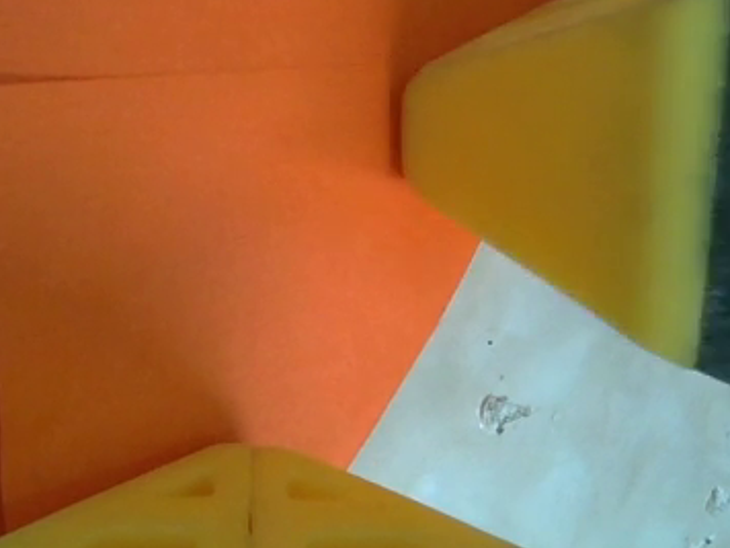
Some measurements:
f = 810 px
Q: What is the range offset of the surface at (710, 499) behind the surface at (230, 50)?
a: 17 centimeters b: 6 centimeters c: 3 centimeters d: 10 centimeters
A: d
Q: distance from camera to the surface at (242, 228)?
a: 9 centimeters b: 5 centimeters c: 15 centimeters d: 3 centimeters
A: a
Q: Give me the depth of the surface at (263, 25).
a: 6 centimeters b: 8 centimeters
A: b
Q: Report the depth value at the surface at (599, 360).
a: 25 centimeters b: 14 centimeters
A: b
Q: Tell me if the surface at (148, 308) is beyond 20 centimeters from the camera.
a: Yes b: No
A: b
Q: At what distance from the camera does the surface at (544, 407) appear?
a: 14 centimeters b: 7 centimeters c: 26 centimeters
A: a
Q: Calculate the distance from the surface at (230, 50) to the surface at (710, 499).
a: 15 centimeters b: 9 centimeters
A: a
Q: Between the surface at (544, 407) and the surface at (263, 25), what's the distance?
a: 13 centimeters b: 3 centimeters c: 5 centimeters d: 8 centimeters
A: d
